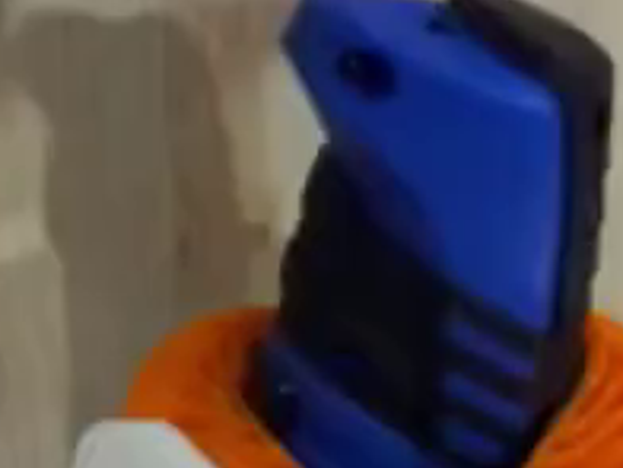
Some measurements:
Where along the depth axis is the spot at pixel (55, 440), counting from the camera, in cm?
27.8 centimetres
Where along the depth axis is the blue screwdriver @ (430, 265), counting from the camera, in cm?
15.9 centimetres
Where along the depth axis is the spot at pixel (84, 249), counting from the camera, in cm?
27.2 centimetres
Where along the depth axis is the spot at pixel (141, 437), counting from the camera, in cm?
16.1 centimetres
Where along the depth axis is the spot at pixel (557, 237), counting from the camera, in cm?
16.2 centimetres
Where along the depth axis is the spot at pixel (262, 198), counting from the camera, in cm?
29.6 centimetres
